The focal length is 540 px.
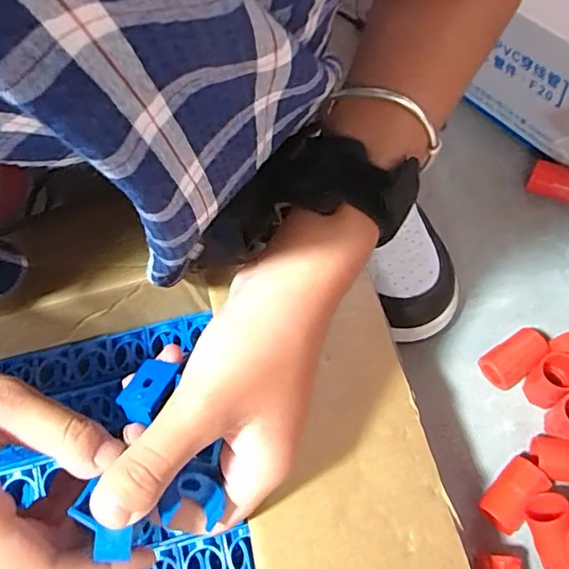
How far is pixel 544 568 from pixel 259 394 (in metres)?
0.21

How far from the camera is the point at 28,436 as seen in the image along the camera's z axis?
206mm

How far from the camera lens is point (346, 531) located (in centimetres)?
24.9

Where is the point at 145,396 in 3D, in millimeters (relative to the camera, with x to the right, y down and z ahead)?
(-57, 46, 223)

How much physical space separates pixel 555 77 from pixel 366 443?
0.29m

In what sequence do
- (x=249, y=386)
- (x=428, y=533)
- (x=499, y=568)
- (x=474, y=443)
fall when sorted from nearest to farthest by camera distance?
(x=249, y=386)
(x=428, y=533)
(x=499, y=568)
(x=474, y=443)

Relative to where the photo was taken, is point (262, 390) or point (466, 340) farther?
point (466, 340)

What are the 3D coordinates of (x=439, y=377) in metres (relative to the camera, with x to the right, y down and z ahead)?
(0.103, 0.062, 0.359)

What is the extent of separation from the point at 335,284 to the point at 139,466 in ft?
0.32

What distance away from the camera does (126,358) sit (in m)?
0.35

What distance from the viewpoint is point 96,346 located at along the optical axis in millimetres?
354

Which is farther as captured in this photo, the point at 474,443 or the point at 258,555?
the point at 474,443

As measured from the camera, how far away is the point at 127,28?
0.294ft

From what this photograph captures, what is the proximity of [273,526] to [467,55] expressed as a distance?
8.90 inches

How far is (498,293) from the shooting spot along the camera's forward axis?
0.38 meters

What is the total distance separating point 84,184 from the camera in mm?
510

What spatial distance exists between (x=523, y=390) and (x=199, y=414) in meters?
0.24

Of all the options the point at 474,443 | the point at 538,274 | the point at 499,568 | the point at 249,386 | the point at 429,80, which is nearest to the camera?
the point at 249,386

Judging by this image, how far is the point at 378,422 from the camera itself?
280mm

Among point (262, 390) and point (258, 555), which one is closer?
point (262, 390)

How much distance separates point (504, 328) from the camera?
0.36m

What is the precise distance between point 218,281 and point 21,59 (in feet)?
0.76

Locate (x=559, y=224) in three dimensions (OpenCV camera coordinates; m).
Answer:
(0.209, -0.046, 0.409)
